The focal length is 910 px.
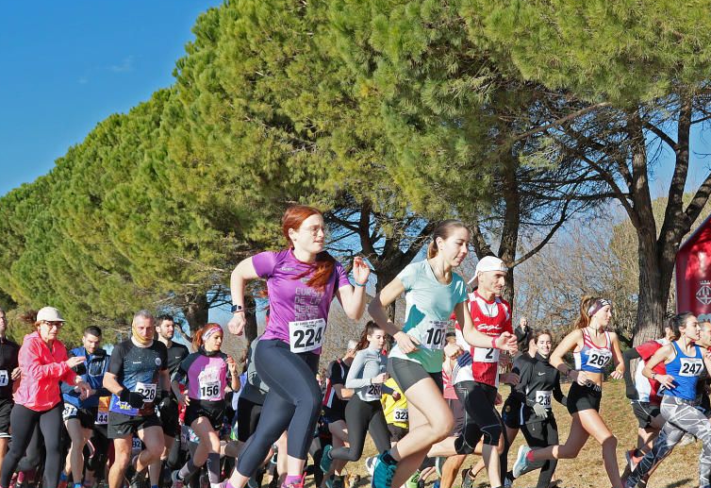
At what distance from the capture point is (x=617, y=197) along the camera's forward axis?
56.9ft

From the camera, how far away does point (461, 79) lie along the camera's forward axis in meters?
13.4

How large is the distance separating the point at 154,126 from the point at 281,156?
1031 centimetres

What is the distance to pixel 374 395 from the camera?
9.70 metres

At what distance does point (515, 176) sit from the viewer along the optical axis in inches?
657

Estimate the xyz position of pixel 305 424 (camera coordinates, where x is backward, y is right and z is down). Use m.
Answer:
(-5.44, -0.30, 1.08)

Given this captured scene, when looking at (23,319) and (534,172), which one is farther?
(534,172)

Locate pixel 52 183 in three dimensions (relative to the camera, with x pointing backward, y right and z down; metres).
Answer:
(-41.66, -14.06, -2.81)

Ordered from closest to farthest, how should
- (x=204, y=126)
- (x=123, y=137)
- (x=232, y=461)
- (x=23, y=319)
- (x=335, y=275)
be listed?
1. (x=335, y=275)
2. (x=23, y=319)
3. (x=232, y=461)
4. (x=204, y=126)
5. (x=123, y=137)

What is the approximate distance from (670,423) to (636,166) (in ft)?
29.9

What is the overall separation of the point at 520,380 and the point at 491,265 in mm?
2873

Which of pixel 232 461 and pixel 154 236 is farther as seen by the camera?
pixel 154 236

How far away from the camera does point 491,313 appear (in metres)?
7.05

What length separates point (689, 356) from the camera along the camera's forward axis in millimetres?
8781

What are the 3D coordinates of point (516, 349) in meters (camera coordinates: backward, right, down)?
(-6.37, 1.12, 0.74)

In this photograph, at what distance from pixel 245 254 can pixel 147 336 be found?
13307 millimetres

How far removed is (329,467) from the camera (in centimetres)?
967

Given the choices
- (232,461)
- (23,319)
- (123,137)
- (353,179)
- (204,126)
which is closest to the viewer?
(23,319)

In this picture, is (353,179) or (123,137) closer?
(353,179)

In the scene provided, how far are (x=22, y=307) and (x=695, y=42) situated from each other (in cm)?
3627

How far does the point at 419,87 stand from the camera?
1364cm

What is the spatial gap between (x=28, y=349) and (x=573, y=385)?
515 cm

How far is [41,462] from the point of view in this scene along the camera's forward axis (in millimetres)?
11387
